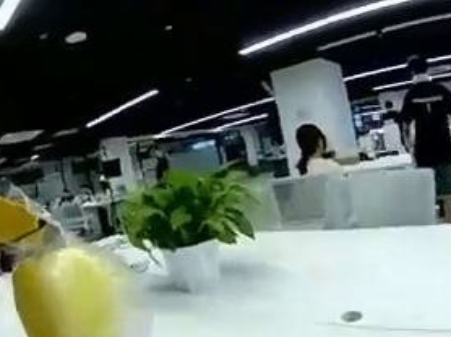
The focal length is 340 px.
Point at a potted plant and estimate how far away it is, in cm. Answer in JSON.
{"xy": [182, 216], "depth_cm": 78.1}
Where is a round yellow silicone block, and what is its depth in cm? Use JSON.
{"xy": [70, 292], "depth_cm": 16.2}
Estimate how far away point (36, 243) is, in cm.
18.5
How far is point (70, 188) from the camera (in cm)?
547.9
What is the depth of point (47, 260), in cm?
16.7
